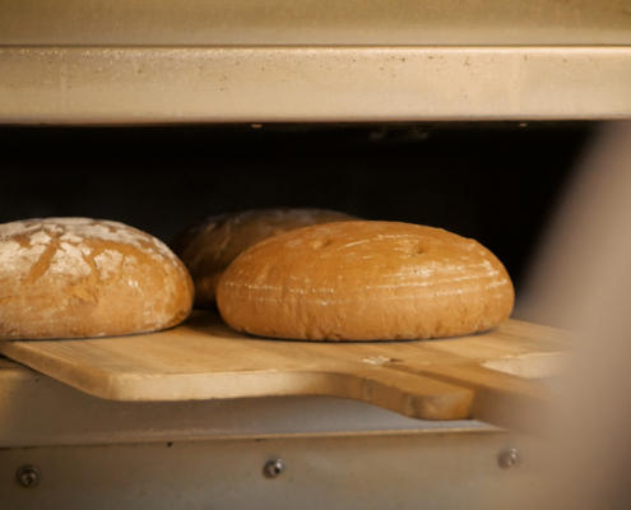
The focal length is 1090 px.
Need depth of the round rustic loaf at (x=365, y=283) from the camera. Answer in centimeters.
93.8 cm from the camera.
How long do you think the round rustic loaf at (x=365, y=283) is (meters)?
It's 0.255 m long.
